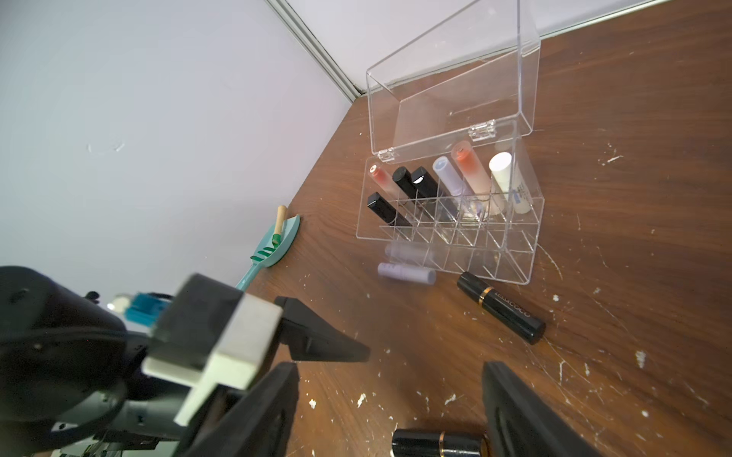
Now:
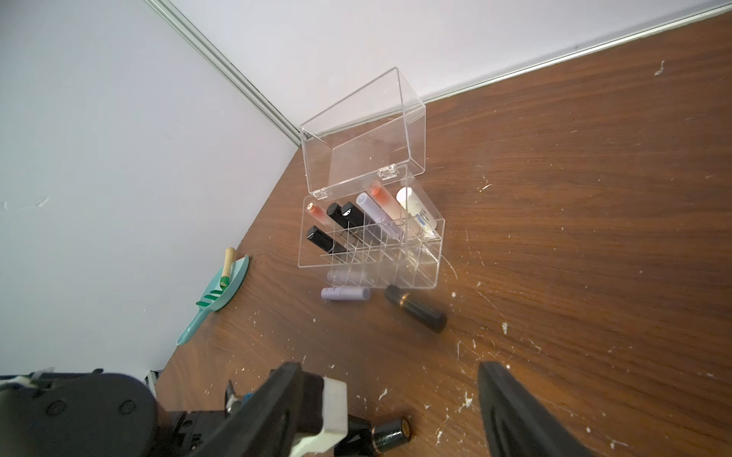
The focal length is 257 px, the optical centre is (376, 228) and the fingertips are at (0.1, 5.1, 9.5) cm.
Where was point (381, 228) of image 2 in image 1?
[458, 202]
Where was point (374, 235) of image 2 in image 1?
[447, 210]
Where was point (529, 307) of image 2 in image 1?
[688, 339]
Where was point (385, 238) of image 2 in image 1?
[462, 215]
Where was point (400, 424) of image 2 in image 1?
[478, 442]
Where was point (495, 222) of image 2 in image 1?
[628, 210]
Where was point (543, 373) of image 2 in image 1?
[713, 440]
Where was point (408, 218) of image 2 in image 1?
[498, 193]
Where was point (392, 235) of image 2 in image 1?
[470, 212]
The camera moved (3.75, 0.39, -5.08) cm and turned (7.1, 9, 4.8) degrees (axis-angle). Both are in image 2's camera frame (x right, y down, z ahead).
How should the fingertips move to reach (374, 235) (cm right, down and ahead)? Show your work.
Match in image 1: (447, 210)
Lens distortion: small
Corrected for the turn = (447, 210) rotated by (-7.1, -9, -4.8) degrees = (405, 238)
Shift in x = 405 - 374 = 31 px
Pixels from centre = 405 - 376 = 29 px
Depth = (focal length × move right - pixels from centre × move ahead) / shift = (257 × 3.75 - 29 × (-5.08)) / 31 = (963.75 - (-147.32)) / 31 = 1111.07 / 31 = 35.8 cm
Right of the camera = (x - centre x) × depth / focal length = (374 - 376) × 35.8 / 257 = -0.3 cm
Down from the camera = (y - centre y) × depth / focal length = (235 - 228) × 35.8 / 257 = 1.0 cm
From the fingertips = (right, down, depth) - fingertips = (-0.3, 1.0, 35.8) - (0.1, 5.1, 9.5) = (-0.4, -4.1, 26.3) cm
Is that point where the fingertips would close? no
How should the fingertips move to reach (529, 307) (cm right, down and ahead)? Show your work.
Match in image 1: (688, 339)
Lens distortion: small
Corrected for the turn = (688, 339) rotated by (-7.1, -9, -4.8) degrees = (624, 335)
Shift in x = 624 - 529 = 95 px
Pixels from centre = 624 - 376 = 248 px
Depth = (focal length × move right - pixels from centre × move ahead) / shift = (257 × 3.75 - 248 × (-5.08)) / 95 = (963.75 - (-1259.84)) / 95 = 2223.59 / 95 = 23.4 cm
Right of the camera ≈ 13.9 cm
Down from the camera ≈ 6.8 cm
From the fingertips = (right, down, depth) - fingertips = (13.9, 6.8, 23.4) - (0.1, 5.1, 9.5) = (13.8, 1.7, 13.9) cm
Is that point where the fingertips would close? no
